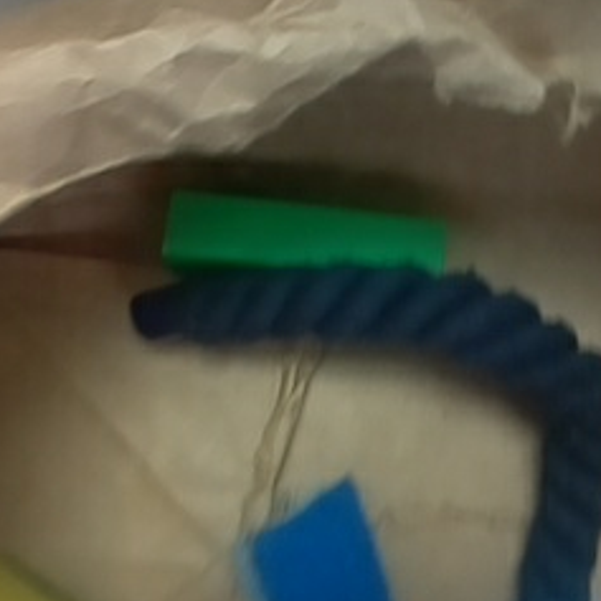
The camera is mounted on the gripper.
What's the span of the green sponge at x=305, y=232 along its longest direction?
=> From one end to the other, the green sponge at x=305, y=232 is roughly 0.06 m.
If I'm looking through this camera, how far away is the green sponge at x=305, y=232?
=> The distance between the camera and the green sponge at x=305, y=232 comes out to 0.18 m.
